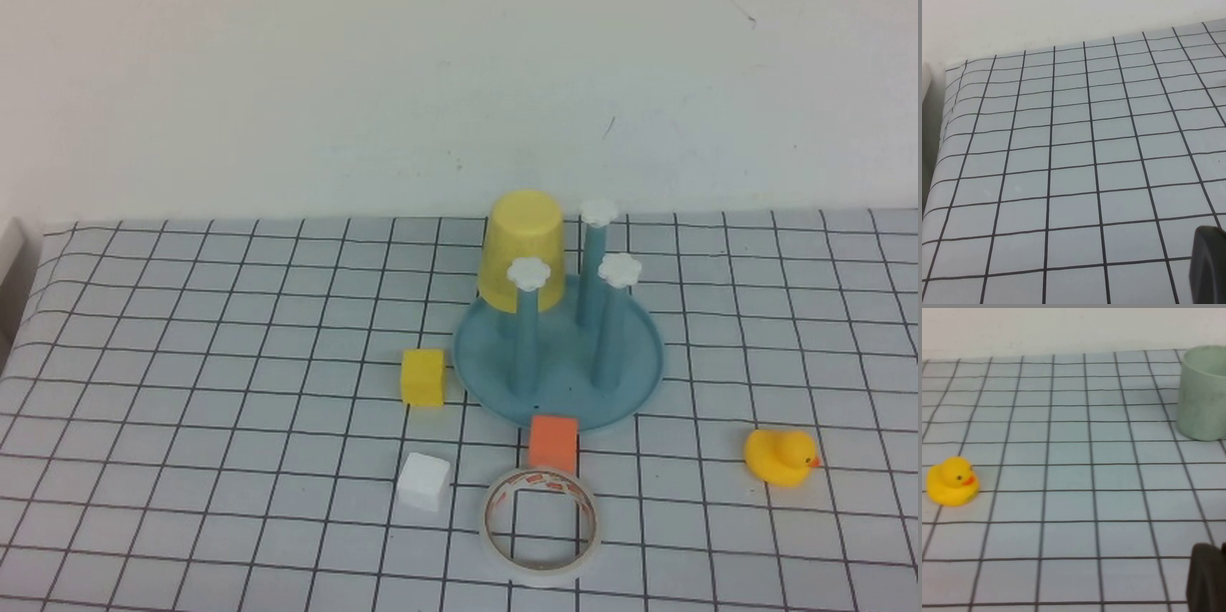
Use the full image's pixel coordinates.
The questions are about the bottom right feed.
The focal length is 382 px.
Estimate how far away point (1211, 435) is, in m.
0.397
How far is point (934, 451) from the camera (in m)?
0.392
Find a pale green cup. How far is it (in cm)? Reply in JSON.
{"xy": [1214, 392], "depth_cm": 35.7}
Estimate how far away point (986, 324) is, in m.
0.520
